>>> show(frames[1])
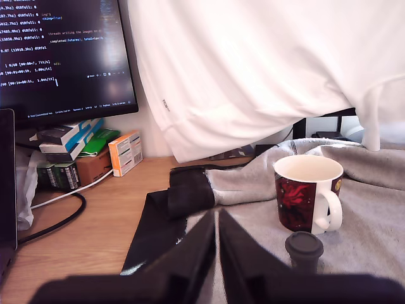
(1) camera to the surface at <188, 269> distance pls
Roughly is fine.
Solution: That's 8 centimetres.
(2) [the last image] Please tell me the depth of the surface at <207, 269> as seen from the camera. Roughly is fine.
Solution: About 11 centimetres from the camera.
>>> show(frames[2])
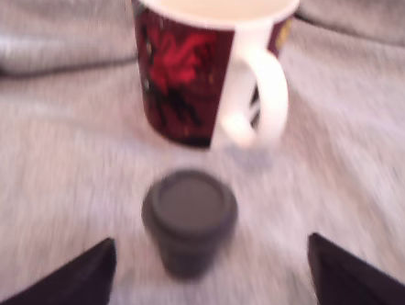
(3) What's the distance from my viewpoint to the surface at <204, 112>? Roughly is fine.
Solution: 18 centimetres, roughly.
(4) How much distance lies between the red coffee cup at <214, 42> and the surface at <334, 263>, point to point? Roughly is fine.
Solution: Estimated: 9 centimetres.
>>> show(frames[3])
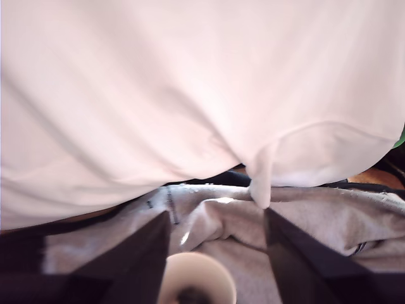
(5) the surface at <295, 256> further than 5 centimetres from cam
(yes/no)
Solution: Yes.
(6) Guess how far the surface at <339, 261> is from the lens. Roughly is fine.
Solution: Roughly 8 centimetres from the viewpoint.
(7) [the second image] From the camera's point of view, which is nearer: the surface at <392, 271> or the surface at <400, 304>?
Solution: The surface at <400, 304> is nearer the lens.
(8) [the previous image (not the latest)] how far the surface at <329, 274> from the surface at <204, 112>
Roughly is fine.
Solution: That's roughly 9 centimetres.
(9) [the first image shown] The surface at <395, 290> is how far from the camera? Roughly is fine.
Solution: That's 5 centimetres.
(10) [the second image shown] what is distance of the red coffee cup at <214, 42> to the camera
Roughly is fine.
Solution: Somewhere near 15 centimetres.
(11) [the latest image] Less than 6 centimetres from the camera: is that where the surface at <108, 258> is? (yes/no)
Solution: No.
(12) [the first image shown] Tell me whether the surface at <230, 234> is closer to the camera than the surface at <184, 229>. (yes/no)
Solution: Yes.
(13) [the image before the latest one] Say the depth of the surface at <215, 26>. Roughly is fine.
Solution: The depth is 15 centimetres.
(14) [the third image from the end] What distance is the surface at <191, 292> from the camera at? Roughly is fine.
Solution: It's 8 centimetres away.
